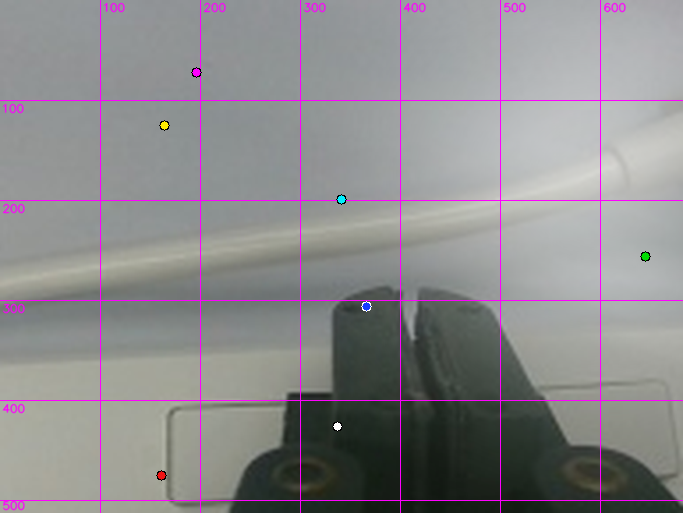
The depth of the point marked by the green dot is 0.144 metres.
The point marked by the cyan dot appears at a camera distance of 0.149 metres.
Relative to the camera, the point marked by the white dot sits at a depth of 0.075 metres.
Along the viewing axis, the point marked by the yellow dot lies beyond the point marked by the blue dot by 0.060 metres.
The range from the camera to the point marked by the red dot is 0.110 metres.
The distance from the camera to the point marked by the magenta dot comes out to 0.159 metres.
